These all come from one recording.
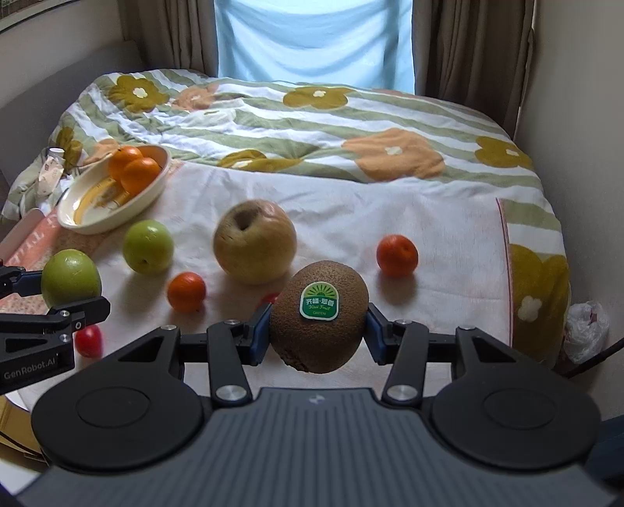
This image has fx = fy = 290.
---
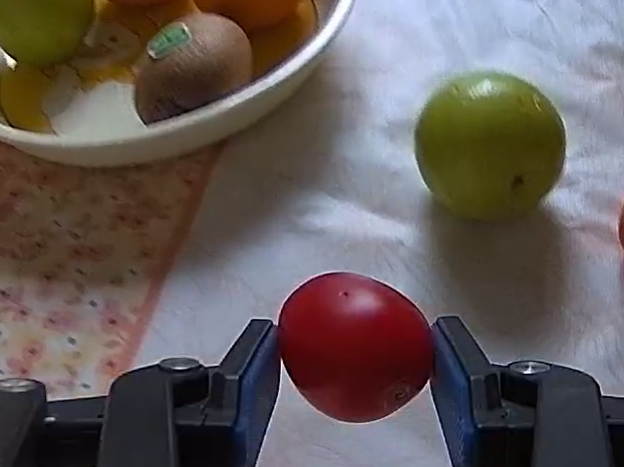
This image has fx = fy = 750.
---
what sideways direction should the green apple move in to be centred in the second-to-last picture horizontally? right
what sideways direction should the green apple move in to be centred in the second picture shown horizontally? left
